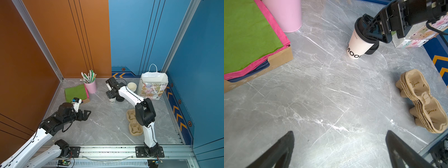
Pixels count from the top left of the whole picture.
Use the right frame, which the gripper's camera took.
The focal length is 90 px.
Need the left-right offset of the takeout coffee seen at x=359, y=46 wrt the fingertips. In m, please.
0.063 m right.

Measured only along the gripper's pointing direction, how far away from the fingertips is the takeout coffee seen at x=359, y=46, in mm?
~250 mm.

